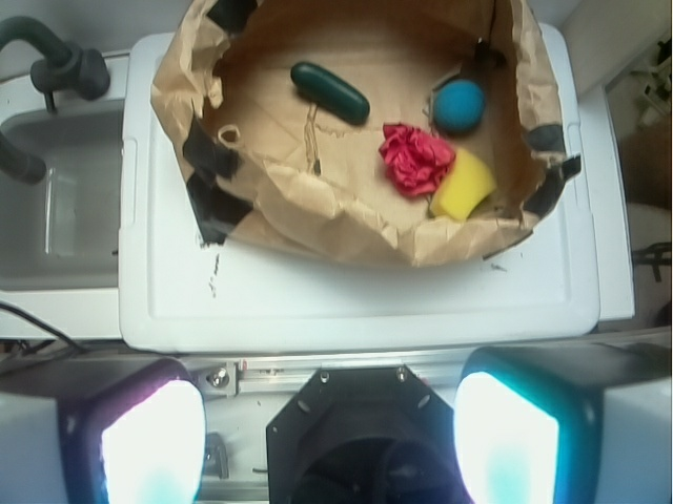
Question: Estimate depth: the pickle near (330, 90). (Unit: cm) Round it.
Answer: 29

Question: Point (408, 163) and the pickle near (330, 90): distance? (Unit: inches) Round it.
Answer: 4

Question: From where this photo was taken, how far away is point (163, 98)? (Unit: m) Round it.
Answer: 0.21

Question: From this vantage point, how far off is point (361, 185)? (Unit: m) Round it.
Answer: 0.30

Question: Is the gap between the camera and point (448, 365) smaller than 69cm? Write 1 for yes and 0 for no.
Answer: 1

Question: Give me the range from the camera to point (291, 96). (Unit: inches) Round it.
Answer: 12

